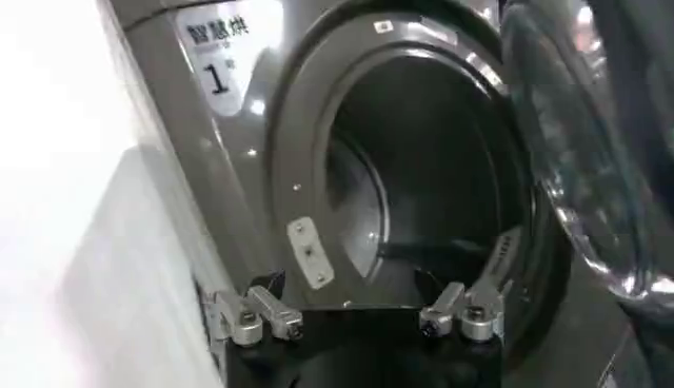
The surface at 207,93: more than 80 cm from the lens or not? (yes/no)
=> no
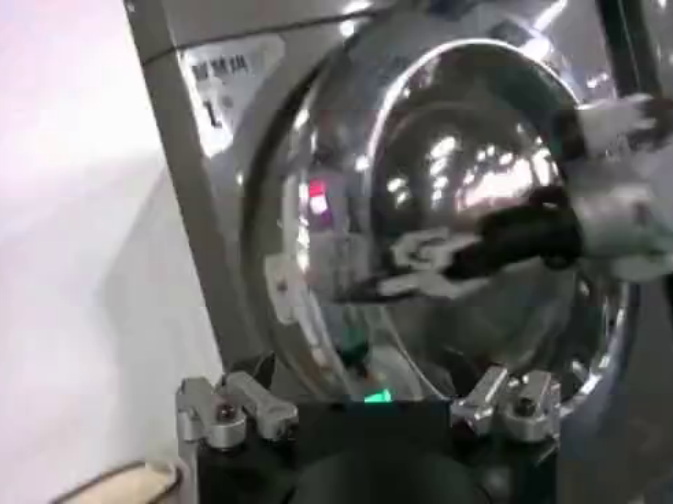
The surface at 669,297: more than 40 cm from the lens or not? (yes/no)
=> yes
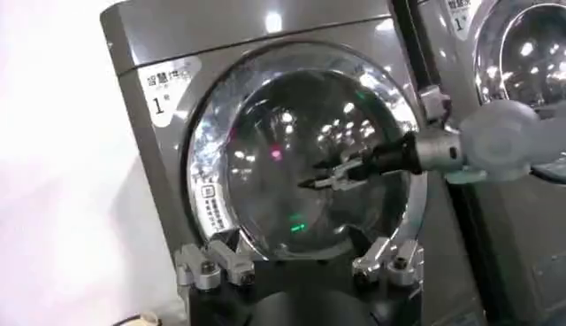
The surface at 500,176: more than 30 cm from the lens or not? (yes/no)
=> yes
